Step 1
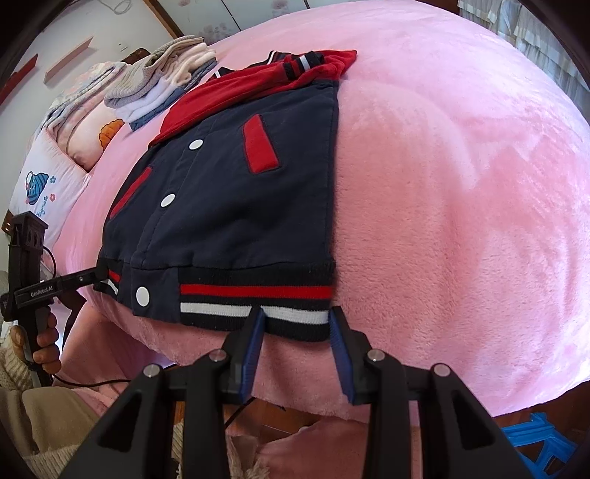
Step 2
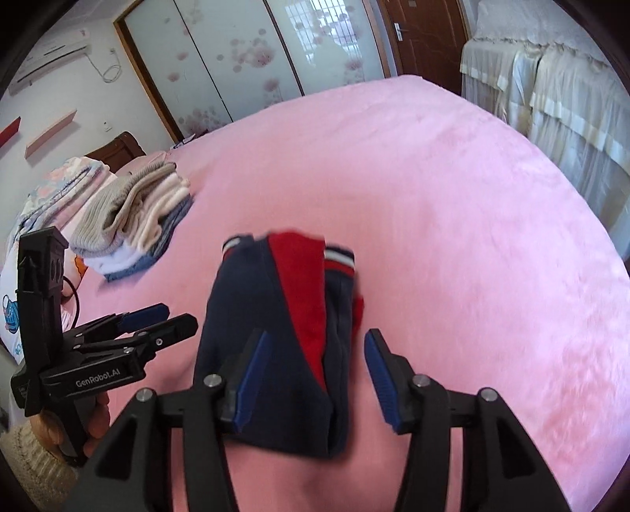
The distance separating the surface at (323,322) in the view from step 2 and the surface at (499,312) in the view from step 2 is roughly 0.167 metres.
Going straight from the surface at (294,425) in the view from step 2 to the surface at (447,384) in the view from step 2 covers 0.126 metres.
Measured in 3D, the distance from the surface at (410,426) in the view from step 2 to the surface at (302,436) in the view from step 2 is 0.127 metres.
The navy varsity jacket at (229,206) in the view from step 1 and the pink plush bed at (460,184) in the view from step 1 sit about 0.146 metres from each other.
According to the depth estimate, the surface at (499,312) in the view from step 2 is 0.175 metres from the camera.
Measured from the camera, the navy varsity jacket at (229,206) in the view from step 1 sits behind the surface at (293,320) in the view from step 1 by 0.026 metres.
